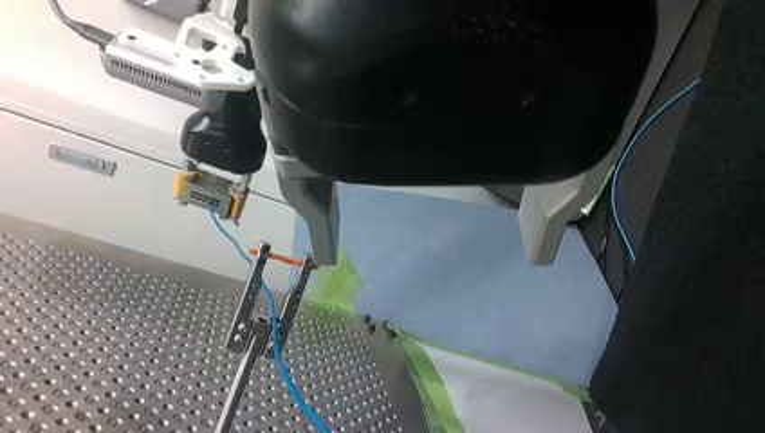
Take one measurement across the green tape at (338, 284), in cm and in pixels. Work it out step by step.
Physical size ≈ 6.5 cm
Edge pixels: (317, 275), (361, 287)
Size in the image = √((361 − 317)² + (287 − 275)²) = 46 px
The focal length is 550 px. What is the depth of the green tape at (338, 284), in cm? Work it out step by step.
Distance from the camera = focal length × physical size / size in the image = 550 × 6.5 / 46 = 77.7 cm
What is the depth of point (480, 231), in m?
1.195
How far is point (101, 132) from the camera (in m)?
1.061
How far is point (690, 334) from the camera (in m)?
0.697
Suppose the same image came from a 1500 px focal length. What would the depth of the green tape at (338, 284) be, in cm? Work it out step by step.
Distance from the camera = focal length × physical size / size in the image = 1500 × 6.5 / 46 = 212.0 cm
